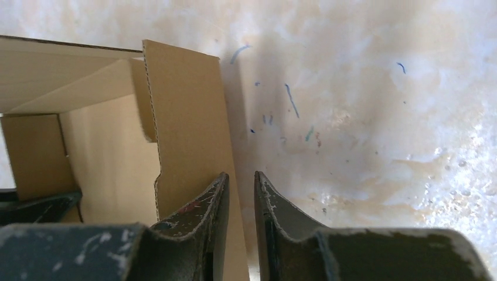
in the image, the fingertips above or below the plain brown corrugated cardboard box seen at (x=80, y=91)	Below.
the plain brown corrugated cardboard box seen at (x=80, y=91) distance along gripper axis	0.103 m.
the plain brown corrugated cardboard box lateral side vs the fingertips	Left.
